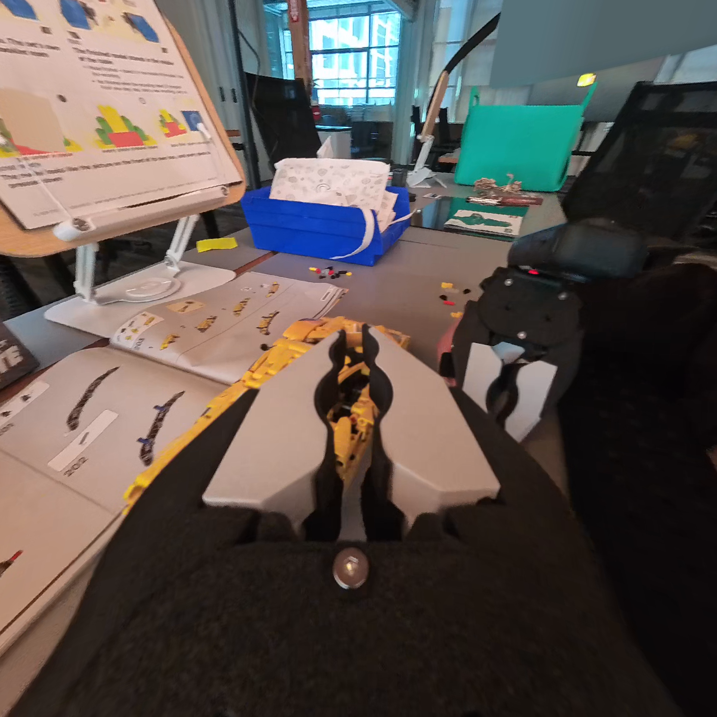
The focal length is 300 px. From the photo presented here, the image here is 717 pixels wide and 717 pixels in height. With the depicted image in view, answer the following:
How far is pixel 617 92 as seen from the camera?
13.698 feet

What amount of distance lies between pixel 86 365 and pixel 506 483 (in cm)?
38.5

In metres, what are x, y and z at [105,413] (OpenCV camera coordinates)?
(-0.220, 0.048, 0.262)

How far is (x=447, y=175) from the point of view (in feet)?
4.841

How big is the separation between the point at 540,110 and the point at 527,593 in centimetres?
147.4

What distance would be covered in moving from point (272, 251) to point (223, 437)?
2.028 feet

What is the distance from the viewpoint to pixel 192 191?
15.74 inches

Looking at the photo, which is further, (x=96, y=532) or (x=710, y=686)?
(x=96, y=532)

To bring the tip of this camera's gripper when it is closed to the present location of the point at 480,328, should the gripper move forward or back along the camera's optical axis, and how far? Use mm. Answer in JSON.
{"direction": "forward", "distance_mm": 82}

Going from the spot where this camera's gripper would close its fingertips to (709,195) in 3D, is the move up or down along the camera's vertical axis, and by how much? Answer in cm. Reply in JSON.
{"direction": "up", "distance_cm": 42.1}

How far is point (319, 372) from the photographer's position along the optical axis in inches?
4.00

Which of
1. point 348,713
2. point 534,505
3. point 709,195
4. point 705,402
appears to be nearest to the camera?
point 348,713

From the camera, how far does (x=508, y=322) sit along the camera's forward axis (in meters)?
0.230

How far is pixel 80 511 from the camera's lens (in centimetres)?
20.7

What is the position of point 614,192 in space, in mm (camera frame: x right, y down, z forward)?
(858, -558, 1009)

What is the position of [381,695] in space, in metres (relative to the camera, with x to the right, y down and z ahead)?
(0.003, 0.042, 0.038)

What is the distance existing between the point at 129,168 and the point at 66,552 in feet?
1.241

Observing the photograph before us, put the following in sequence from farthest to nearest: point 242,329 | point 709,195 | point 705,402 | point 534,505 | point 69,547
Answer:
point 709,195 > point 242,329 > point 705,402 > point 69,547 > point 534,505

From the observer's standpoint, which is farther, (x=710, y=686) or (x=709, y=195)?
(x=709, y=195)

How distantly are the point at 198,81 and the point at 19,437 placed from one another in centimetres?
48.9

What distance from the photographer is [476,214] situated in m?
0.858

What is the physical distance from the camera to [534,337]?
226 millimetres

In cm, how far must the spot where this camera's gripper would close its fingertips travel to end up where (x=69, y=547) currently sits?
22.9

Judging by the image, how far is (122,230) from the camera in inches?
13.30

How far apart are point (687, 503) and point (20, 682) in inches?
15.54

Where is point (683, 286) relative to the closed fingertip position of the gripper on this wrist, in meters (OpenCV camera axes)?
(0.315, -0.056, 0.139)

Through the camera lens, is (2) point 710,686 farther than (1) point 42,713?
Yes
